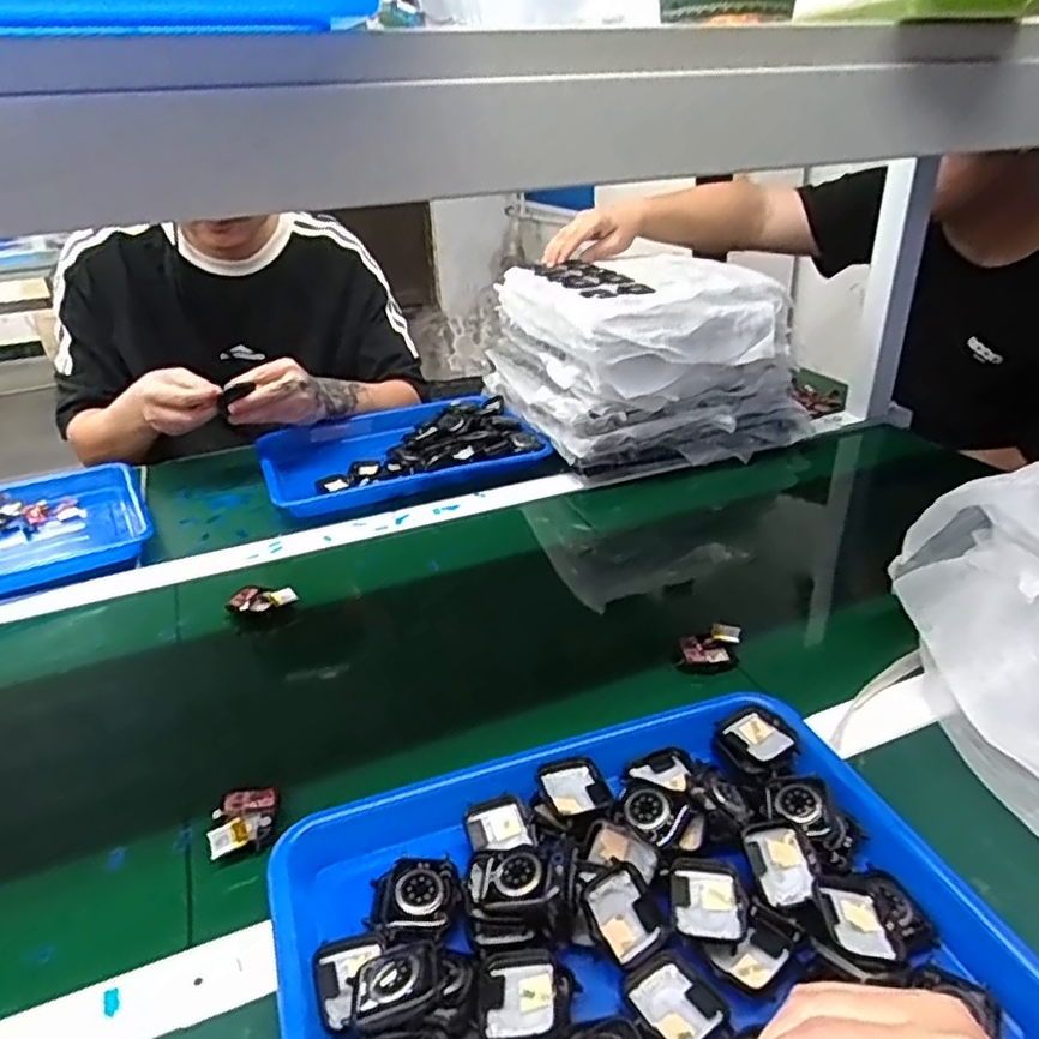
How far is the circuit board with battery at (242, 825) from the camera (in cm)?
46.6
